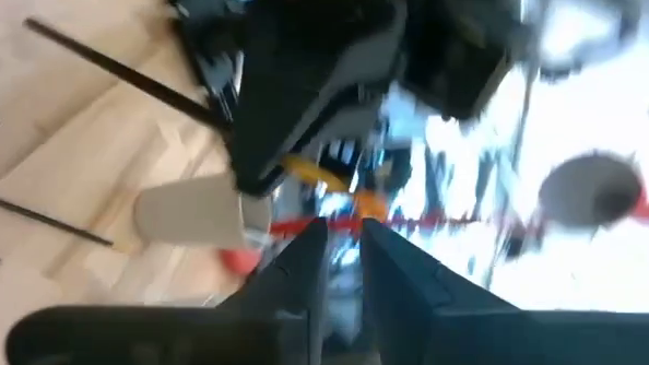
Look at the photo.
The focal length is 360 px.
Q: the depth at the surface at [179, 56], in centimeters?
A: 45.9 centimeters
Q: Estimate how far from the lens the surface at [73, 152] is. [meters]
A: 0.288 meters
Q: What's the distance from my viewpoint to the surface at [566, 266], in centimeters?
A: 297.0 centimeters
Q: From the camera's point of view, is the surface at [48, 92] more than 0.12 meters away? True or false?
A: True
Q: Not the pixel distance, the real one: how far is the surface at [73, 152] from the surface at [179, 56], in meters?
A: 0.222 meters
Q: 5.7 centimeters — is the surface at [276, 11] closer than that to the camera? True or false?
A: False
